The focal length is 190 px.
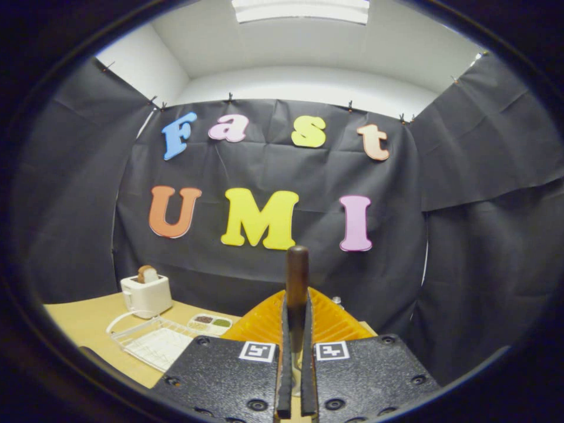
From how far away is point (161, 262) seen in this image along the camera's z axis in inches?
31.64

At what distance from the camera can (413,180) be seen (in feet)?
2.887

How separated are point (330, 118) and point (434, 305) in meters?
1.334

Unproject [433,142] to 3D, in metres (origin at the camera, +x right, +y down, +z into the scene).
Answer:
(0.839, -0.465, 0.736)

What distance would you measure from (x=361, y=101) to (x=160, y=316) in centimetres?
179.7

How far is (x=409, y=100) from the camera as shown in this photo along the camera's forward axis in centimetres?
104.7

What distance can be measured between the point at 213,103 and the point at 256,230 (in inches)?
39.43

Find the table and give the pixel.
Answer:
(86,320)

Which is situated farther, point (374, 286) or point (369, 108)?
point (369, 108)

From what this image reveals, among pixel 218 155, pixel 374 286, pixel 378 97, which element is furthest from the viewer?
pixel 378 97

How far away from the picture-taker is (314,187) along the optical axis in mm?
906

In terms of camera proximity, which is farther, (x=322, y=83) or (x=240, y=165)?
(x=322, y=83)

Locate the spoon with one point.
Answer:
[296, 276]

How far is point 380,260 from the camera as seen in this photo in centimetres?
81.4

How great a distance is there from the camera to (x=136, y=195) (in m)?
0.841

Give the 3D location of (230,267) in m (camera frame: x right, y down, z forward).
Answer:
(-0.245, 0.291, 0.820)

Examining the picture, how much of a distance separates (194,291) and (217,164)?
742mm

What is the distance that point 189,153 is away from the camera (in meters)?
0.927

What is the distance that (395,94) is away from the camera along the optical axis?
1064 mm
